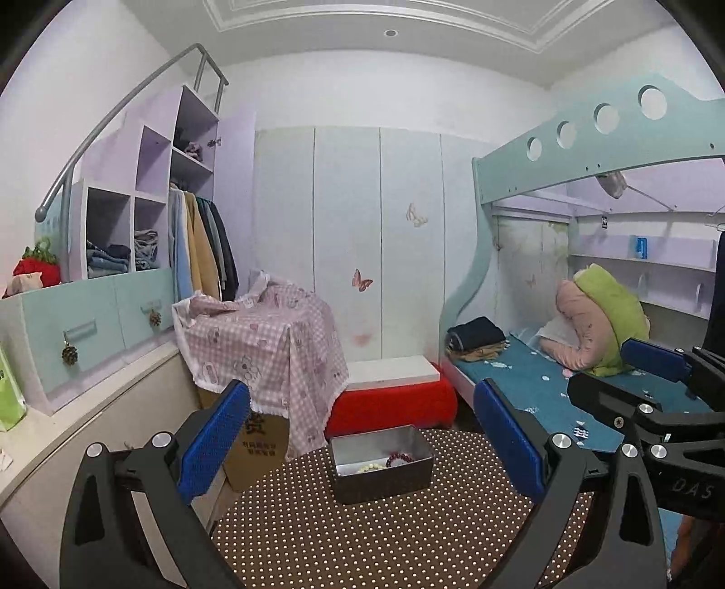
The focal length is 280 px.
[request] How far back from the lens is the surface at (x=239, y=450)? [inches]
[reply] approximately 39.4 inches
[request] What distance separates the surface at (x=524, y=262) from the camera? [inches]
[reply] approximately 69.2 inches
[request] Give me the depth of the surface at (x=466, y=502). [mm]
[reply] approximately 321 millimetres
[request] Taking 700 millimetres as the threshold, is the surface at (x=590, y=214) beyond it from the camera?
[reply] yep
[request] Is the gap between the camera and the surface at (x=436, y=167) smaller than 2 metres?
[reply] yep
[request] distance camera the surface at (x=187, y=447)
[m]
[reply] approximately 0.066 metres
